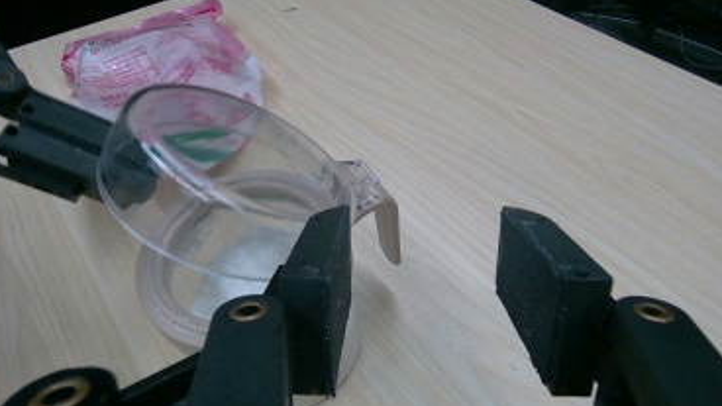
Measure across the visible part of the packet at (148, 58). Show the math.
Physical size ≈ 16.1 cm
Endpoints: (61, 68), (245, 49)
Apparent size = √((245 - 61)² + (68 - 49)²) = 185 px
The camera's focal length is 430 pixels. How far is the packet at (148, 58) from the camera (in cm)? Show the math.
Depth = focal length · physical size / apparent size = 430 · 16.1 / 185 = 37.4 cm
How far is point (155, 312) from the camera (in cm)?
14.6
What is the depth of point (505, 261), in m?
0.097
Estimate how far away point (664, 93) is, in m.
0.379
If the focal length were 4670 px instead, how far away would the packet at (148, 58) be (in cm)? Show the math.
Depth = focal length · physical size / apparent size = 4670 · 16.1 / 185 = 406.4 cm
